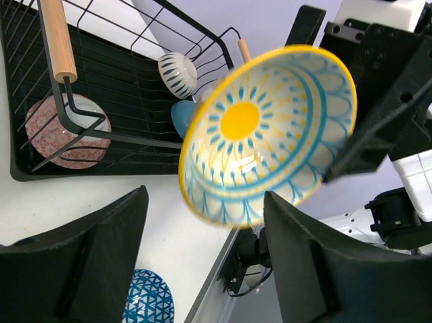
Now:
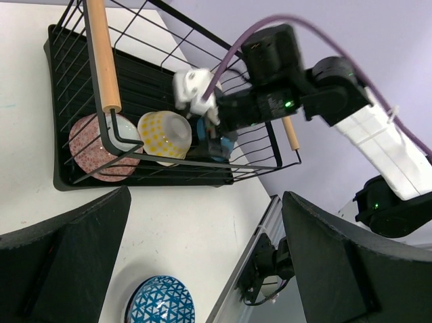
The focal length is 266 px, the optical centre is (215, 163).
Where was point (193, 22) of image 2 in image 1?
[162, 0]
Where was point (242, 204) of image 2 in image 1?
hidden
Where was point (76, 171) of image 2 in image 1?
[35, 158]
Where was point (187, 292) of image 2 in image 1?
[165, 286]
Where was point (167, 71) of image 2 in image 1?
[138, 55]
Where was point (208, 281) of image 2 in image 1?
[188, 273]
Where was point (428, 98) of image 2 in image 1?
hidden
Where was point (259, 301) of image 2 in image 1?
[243, 292]
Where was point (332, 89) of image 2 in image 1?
moved
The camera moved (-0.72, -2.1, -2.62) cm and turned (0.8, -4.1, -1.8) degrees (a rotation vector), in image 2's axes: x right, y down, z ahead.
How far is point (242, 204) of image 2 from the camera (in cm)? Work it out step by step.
Same point in image 1: hidden, so can't triangulate
Depth by eye ≈ 76.8 cm
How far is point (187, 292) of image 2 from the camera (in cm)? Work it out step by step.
Same point in image 1: (165, 286)
Lens distortion: small
Corrected for the turn = (165, 286) rotated by (-0.8, 4.1, 1.8) degrees = (180, 288)
Shift in x = 180 - 187 = -7 px, too small to triangulate
Depth by eye ≈ 44.1 cm
